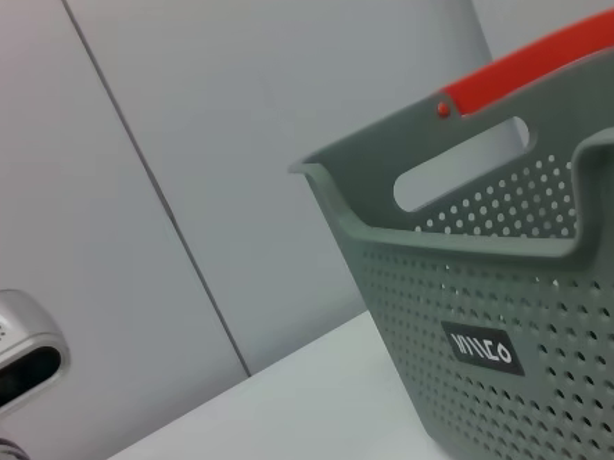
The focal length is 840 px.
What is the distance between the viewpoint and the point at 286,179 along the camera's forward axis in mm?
842

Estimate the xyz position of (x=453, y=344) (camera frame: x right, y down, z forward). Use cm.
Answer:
(7.0, 5.5, 39.6)

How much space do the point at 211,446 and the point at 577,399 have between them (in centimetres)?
42.2

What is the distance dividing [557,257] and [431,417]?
0.234 m

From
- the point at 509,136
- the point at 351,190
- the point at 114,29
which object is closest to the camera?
the point at 351,190

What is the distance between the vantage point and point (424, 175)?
87.1 centimetres

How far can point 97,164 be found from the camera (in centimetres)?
78.8

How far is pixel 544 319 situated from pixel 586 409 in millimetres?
40

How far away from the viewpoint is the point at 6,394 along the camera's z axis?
391 mm

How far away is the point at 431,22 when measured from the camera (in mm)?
865

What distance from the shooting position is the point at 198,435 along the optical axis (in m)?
0.714

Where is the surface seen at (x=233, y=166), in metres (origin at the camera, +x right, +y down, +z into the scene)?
(-0.071, -0.061, 0.826)

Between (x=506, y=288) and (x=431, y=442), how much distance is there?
23.8 cm

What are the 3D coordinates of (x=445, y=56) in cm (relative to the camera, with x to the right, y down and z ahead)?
(14.4, -18.0, 87.4)

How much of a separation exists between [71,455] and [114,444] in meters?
0.040

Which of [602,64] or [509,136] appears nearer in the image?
[602,64]

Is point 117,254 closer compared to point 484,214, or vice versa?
point 484,214

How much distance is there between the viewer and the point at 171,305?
822 mm

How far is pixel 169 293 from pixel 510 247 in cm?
56.1

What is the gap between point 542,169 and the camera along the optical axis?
57.7cm

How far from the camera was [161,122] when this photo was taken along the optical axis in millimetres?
801

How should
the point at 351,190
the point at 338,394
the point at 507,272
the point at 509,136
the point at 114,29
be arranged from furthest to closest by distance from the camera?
the point at 509,136
the point at 114,29
the point at 338,394
the point at 351,190
the point at 507,272
